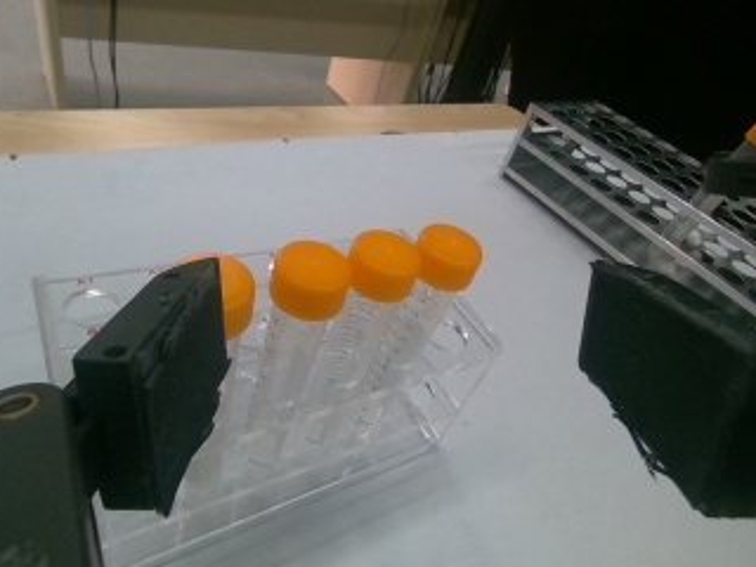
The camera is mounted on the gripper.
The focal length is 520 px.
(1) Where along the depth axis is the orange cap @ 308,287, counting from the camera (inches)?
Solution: 5.1
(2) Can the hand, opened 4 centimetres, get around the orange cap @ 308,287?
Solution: yes
